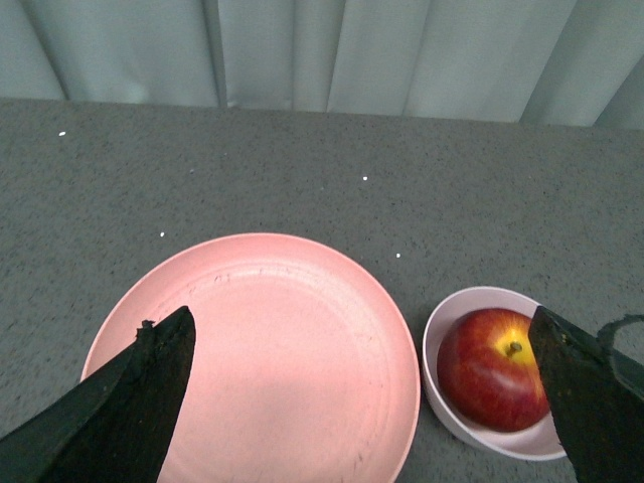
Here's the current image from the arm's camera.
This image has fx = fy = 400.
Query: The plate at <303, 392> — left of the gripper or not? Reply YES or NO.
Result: YES
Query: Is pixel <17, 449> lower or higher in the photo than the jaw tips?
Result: Lower.
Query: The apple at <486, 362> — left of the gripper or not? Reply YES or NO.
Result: NO
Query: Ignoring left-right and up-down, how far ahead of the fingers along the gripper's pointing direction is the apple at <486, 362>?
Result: Approx. 10.4 cm.
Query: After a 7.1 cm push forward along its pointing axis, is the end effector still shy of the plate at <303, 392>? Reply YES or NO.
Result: YES
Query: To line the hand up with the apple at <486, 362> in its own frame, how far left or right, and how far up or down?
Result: Right 9.5 cm / down 12.3 cm.
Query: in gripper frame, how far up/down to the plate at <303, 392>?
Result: Down 17.1 cm.
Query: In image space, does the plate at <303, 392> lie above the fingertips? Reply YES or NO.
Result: NO.
